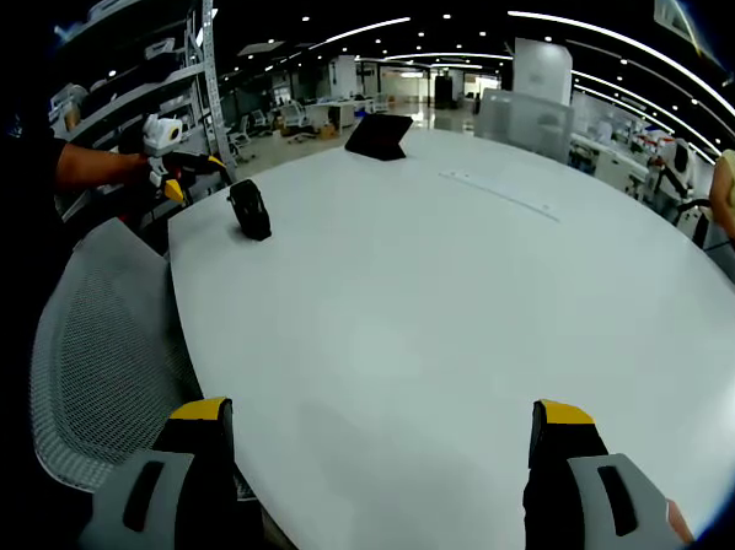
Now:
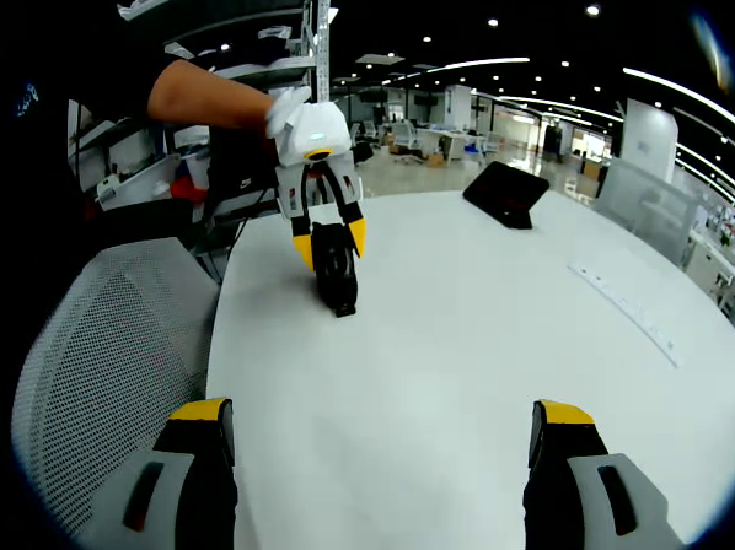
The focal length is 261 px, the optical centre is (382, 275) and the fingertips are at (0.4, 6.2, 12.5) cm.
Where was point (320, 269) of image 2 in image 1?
[241, 213]
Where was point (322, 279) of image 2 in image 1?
[243, 218]
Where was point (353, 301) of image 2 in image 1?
[268, 229]
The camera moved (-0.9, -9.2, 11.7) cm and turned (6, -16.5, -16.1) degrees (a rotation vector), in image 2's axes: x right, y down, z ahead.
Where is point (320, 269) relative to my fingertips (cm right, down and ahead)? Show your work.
Same point in image 1: (241, 213)
Lens distortion: too large to triangulate
Depth ~ 29.0 cm
Right of the camera = (x - centre x) * depth / focal length = (320 - 382) * 29.0 / 261 = -6.9 cm
Down from the camera = (y - centre y) * depth / focal length = (269 - 275) * 29.0 / 261 = -0.7 cm
Offset = (right, down, depth) - fingertips = (-6.9, -0.7, 29.0) - (0.4, 6.2, 12.5) = (-7.3, -6.9, 16.5) cm
Between the fingers? no
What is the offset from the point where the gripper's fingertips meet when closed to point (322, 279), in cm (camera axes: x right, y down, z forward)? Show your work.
Same point in image 1: (243, 218)
Lens distortion: too large to triangulate
Depth ~ 29.2 cm
Right of the camera = (x - centre x) * depth / focal length = (322 - 382) * 29.2 / 261 = -6.7 cm
Down from the camera = (y - centre y) * depth / focal length = (279 - 275) * 29.2 / 261 = 0.4 cm
Offset = (right, down, depth) - fingertips = (-6.7, 0.4, 29.2) - (0.4, 6.2, 12.5) = (-7.1, -5.8, 16.7) cm
Between the fingers? no
